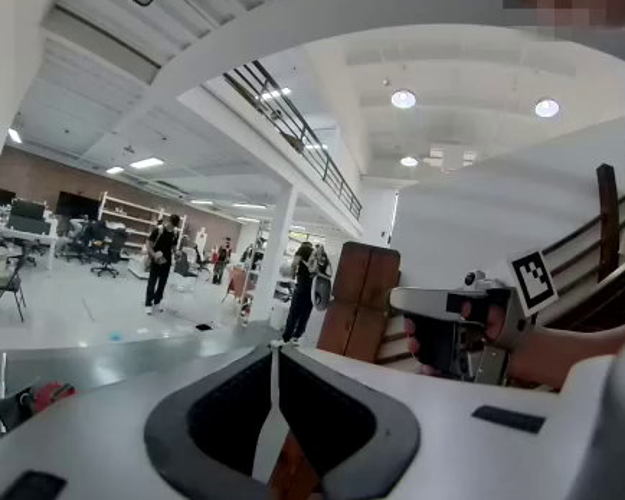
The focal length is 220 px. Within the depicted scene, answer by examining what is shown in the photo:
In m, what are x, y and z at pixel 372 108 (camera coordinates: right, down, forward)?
(1.773, -3.874, 5.376)

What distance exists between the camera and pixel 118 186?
164.20 inches

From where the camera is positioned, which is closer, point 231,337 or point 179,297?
point 231,337

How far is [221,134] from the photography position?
2081 millimetres

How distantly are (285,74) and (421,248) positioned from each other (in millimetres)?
4337

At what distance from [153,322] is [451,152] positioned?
834.9 centimetres

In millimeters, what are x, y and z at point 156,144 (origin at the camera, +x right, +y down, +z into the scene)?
(-2697, -1869, 2956)

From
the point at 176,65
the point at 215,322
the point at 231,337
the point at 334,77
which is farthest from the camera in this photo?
the point at 334,77

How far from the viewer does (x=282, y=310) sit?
3.34 metres

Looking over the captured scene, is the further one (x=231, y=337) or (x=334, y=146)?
(x=334, y=146)

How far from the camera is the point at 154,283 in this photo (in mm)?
3038

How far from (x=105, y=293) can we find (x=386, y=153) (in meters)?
8.97

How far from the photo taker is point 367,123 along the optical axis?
6009 mm

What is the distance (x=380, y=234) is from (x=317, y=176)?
439.2 cm

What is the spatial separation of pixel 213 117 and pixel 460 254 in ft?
8.70

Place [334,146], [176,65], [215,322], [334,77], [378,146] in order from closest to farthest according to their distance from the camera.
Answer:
[176,65]
[215,322]
[334,77]
[334,146]
[378,146]

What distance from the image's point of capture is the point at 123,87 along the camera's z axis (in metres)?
1.47

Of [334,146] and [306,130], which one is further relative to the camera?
[334,146]

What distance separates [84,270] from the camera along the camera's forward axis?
127.79 inches

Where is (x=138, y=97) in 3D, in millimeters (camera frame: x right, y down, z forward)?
(-1952, -1796, 1682)

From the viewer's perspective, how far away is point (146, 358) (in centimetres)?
148.9

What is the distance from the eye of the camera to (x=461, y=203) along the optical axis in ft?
5.61

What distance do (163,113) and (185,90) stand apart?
1.19 m
